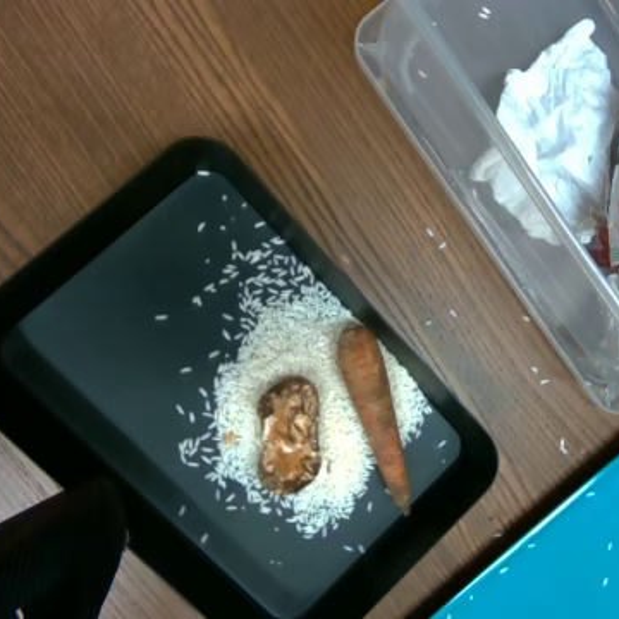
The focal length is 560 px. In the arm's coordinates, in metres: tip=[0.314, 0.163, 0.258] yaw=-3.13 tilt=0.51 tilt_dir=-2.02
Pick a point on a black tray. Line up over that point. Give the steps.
Black tray: at (64, 361)
Where the gripper would land: (290, 363)
Offset right in the picture ~ -0.128 m
Offset up in the picture ~ 0.002 m
Picture right, in the arm's axes = (cos(yaw), sin(yaw)) = (cos(-3.13), sin(-3.13)) = (-1.000, -0.012)
Picture up, in the arm's axes = (-sin(yaw), cos(yaw)) = (0.012, -1.000)
Move = offset right * picture right + offset up * picture up = -0.128 * (-1.000, -0.012) + 0.002 * (0.012, -1.000) = (0.128, 0.000) m
Target = tip + move = (0.314, 0.163) + (0.128, 0.000) = (0.442, 0.163) m
Distance to move = sqrt(0.128**2 + 0.000**2) = 0.128 m
Lined up before the move (within 0.02 m)? 0.128 >= 0.02, so no
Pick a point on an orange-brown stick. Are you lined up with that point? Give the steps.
Orange-brown stick: at (361, 363)
Where the gripper would land: (290, 363)
Offset right in the picture ~ 0.039 m
Offset up in the picture ~ 0.002 m
Picture right, in the arm's axes = (cos(yaw), sin(yaw)) = (cos(-3.13), sin(-3.13)) = (-1.000, -0.012)
Picture up, in the arm's axes = (-sin(yaw), cos(yaw)) = (0.012, -1.000)
Move = offset right * picture right + offset up * picture up = 0.039 * (-1.000, -0.012) + 0.002 * (0.012, -1.000) = (-0.039, -0.002) m
Target = tip + move = (0.314, 0.163) + (-0.039, -0.002) = (0.275, 0.161) m
Distance to move = sqrt((-0.039)**2 + (-0.002)**2) = 0.039 m
Lined up (within 0.02 m)? 0.039 >= 0.02, so no
